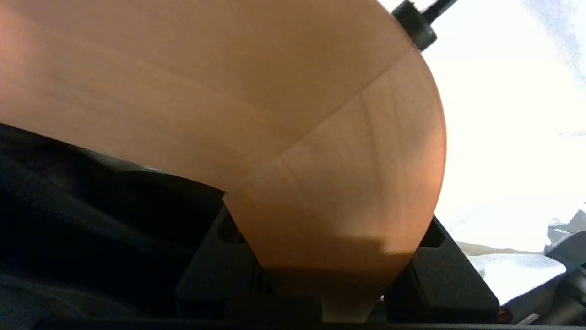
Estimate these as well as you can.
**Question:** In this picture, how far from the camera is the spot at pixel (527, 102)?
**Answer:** 15.6 centimeters

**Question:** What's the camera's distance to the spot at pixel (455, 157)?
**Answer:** 16.8 centimeters

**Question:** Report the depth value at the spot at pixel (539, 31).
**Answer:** 13.9 centimeters

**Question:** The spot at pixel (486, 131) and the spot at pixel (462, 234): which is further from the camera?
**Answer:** the spot at pixel (462, 234)

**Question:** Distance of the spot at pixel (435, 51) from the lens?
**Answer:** 14.1 centimeters

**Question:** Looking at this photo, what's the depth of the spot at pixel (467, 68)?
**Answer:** 14.3 centimeters

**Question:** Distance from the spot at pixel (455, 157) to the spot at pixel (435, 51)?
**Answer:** 6.1 centimeters

